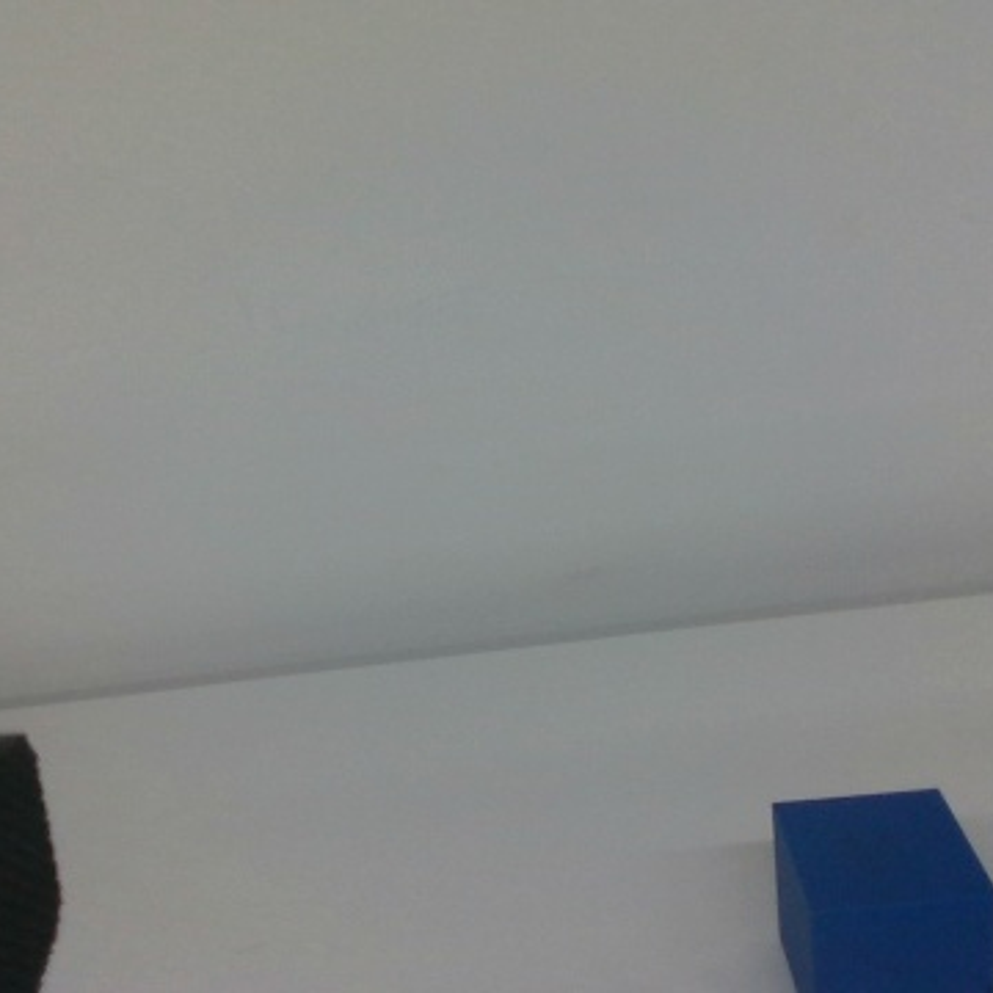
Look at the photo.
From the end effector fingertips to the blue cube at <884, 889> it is 248 mm.
